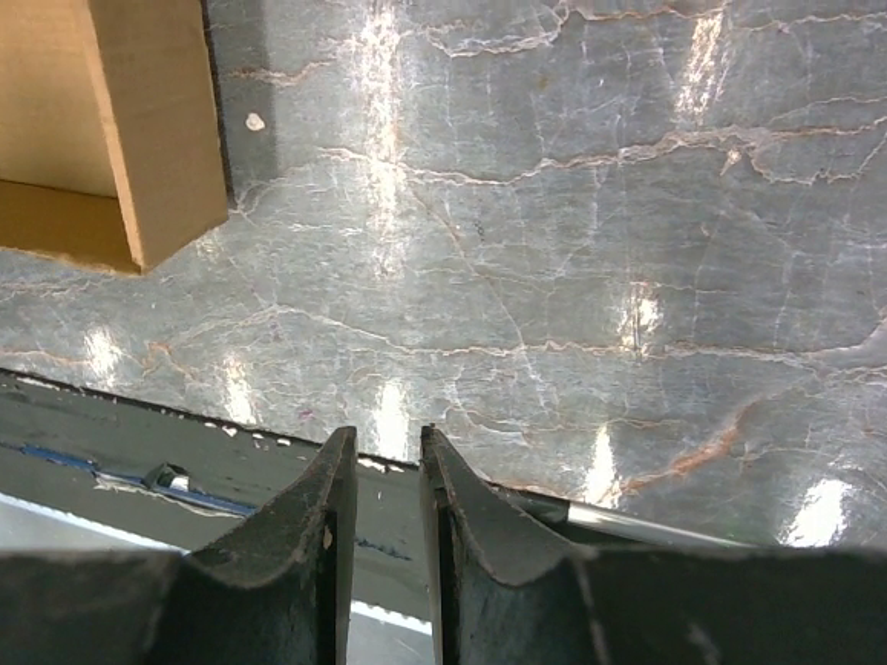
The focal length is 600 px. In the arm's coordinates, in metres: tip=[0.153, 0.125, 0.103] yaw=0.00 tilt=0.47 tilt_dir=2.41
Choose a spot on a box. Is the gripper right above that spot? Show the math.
Box: pixel (80, 98)
Going straight down, the gripper lands at: (475, 288)
Error right in the picture: about -0.162 m
Error up in the picture: about 0.059 m
Picture right, in the arm's axes = (cos(yaw), sin(yaw)) = (cos(0.00), sin(0.00)) = (1.000, 0.000)
Picture up, in the arm's axes = (-sin(yaw), cos(yaw)) = (0.000, 1.000)
Move = error right * picture right + error up * picture up = -0.162 * (1.000, 0.000) + 0.059 * (0.000, 1.000) = (-0.162, 0.059) m
New position = tip + move = (0.153, 0.125) + (-0.162, 0.059) = (-0.009, 0.184) m
Length of the move = sqrt((-0.162)^2 + 0.059^2) = 0.172 m
Lined up (within 0.02 m)? 0.172 >= 0.02, so no
